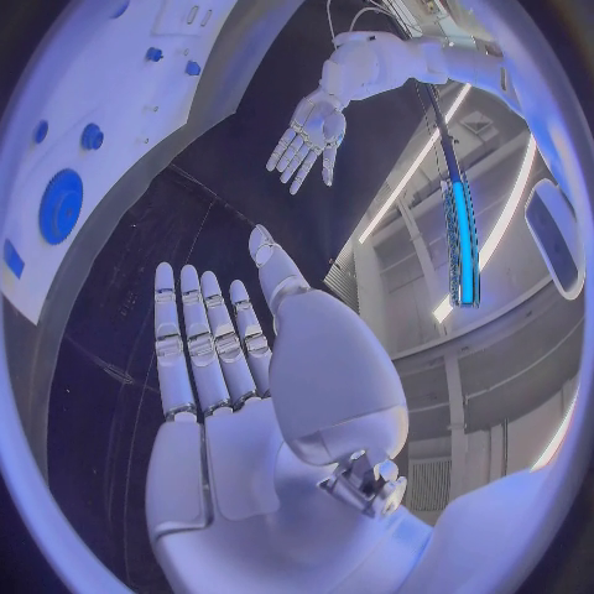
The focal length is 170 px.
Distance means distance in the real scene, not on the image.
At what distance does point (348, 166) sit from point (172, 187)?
112.4cm

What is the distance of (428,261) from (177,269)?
271.4 cm

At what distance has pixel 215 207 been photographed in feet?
2.66

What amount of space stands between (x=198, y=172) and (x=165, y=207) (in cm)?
24.0

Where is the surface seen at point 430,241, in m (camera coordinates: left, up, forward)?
(-2.244, 0.713, 2.115)

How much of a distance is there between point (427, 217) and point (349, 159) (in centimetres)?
231.0

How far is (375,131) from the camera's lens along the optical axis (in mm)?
914

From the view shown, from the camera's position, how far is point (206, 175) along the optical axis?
2.389 ft

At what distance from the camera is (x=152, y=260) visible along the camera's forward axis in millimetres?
585

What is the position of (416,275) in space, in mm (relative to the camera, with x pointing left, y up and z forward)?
(-2022, 277, 2269)

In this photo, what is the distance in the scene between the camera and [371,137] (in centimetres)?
93.9

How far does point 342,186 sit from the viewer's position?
1117 mm

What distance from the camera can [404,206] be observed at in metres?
2.26

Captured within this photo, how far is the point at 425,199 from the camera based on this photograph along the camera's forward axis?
2180 mm

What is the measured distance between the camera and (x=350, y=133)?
896mm

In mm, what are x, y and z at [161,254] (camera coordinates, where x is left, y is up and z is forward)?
(594, 154, 615)
